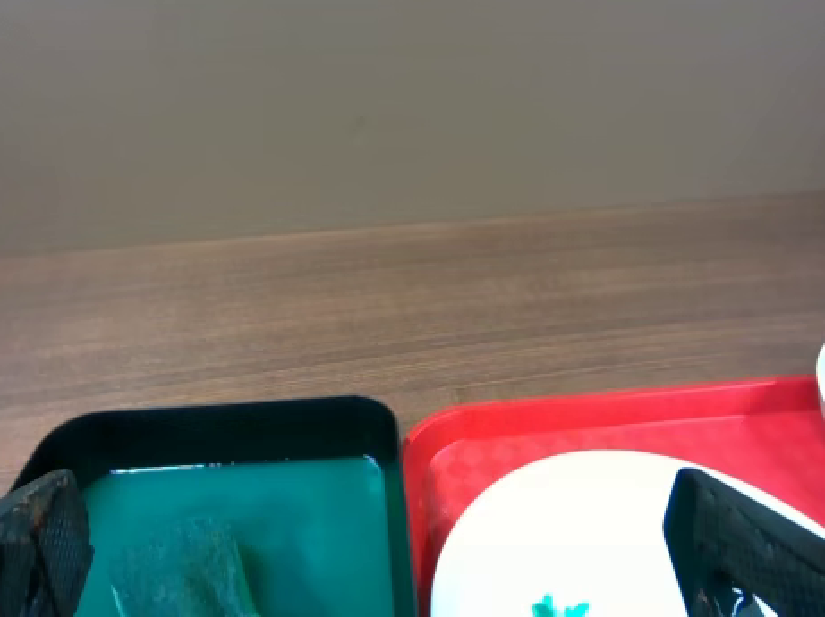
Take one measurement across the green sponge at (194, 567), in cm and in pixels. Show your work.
Actual span: about 6.3 cm
Opposite edges: (110, 567), (242, 567)
Span in the image = 242 - 110 = 132 px
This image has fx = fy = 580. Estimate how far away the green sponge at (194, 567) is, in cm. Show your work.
Depth = focal length * actual span / span in the image = 580 * 6.3 / 132 = 27.7 cm
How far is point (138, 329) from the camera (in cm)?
45.8
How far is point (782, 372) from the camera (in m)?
0.377
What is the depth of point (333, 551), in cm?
27.4
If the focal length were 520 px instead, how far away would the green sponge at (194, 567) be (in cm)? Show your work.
Depth = focal length * actual span / span in the image = 520 * 6.3 / 132 = 24.8 cm
